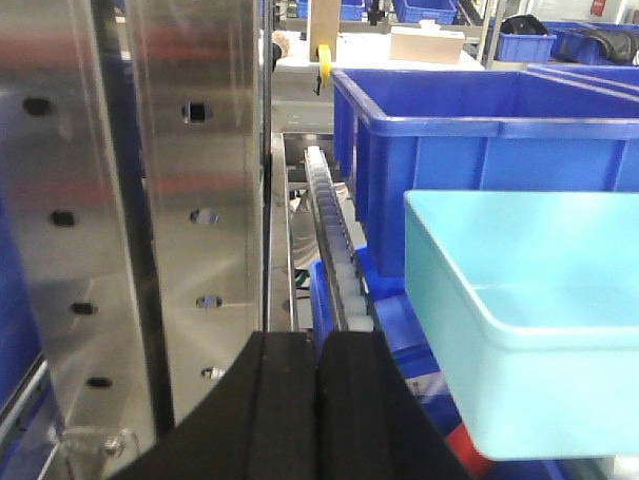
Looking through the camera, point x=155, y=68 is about 8.2in away.
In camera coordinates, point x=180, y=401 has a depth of 11.9in.
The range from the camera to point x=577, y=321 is 20.3in.
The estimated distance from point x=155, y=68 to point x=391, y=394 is 6.7in.
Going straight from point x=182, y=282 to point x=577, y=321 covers 16.1in.
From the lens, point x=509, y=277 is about 21.8in away.
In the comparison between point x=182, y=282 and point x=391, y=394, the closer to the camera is point x=391, y=394.
